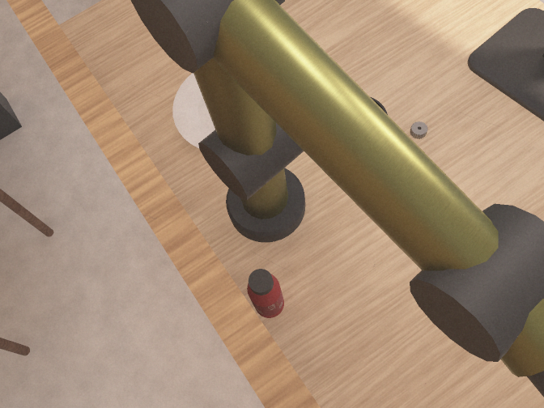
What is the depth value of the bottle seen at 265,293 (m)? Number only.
0.639
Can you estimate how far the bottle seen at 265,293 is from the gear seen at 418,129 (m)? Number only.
0.371
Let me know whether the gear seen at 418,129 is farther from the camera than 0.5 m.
yes
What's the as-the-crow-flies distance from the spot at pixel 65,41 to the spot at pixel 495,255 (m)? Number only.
0.349
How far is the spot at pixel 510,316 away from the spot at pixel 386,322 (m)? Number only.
0.323
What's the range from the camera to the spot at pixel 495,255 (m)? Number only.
0.415
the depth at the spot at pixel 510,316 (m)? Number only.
0.402
